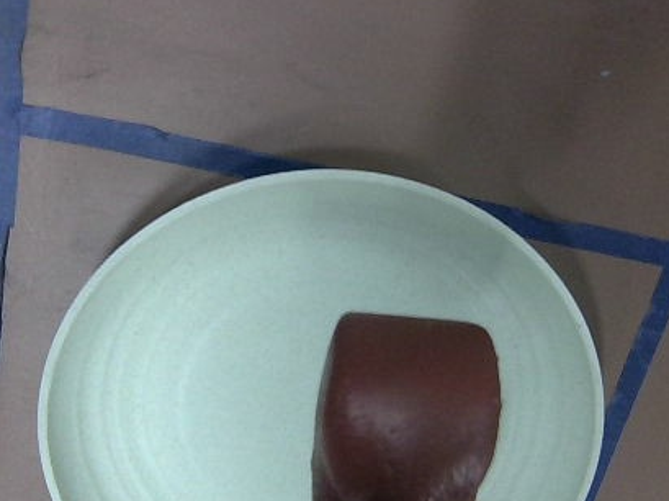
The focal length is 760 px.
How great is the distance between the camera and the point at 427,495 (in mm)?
145

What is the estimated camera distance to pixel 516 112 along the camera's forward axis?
0.258m

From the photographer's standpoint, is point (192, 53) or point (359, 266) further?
point (359, 266)

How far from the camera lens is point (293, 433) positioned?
29.0 centimetres

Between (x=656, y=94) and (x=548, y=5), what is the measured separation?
0.161ft

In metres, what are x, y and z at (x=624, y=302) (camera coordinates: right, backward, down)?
(0.109, -0.282, 0.019)

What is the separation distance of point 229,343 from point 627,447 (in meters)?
0.166

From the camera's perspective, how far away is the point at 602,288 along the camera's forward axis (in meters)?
0.280

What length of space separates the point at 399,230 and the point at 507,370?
0.073 metres

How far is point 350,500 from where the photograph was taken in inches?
5.91

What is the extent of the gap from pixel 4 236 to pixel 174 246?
63 mm

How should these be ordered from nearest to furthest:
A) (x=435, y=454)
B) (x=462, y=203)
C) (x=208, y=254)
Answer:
(x=435, y=454), (x=462, y=203), (x=208, y=254)

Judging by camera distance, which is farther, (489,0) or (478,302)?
(478,302)

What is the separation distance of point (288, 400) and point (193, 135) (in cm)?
10.4

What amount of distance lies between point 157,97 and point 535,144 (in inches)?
5.06

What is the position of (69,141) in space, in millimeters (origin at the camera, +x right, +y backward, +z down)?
(-88, -255, -36)

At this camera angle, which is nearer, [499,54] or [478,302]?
[499,54]

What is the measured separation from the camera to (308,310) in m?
0.274

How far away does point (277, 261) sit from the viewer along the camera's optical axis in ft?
0.877

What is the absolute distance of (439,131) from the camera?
0.850 ft

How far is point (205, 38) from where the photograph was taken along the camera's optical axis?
0.247m

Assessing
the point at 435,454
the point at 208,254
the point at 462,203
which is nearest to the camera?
the point at 435,454

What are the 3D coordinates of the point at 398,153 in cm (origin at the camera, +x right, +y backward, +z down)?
(2.2, -26.1, -3.3)
